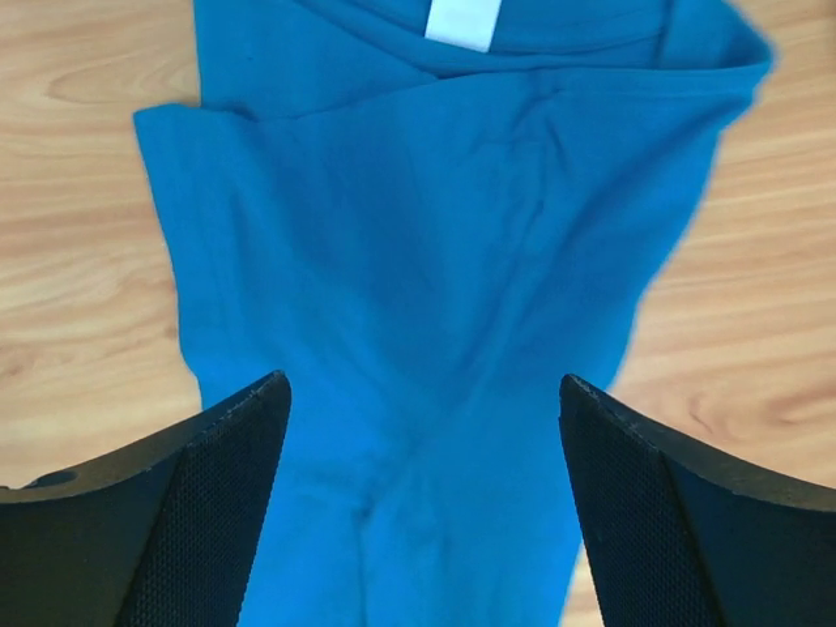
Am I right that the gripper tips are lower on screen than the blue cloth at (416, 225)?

Yes.

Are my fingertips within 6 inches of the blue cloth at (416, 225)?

yes

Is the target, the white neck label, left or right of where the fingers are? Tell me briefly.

Right, as far as I can tell.

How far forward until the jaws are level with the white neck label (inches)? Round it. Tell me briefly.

Estimated 5 inches.

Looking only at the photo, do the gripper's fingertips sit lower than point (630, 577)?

No.

